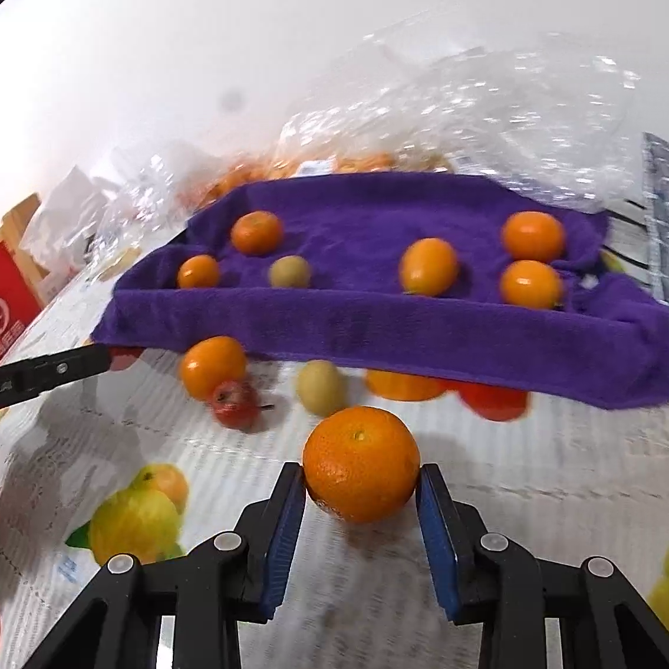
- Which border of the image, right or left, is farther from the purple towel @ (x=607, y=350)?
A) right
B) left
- B) left
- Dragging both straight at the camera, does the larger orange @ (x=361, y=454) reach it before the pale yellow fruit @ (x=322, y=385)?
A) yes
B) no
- A) yes
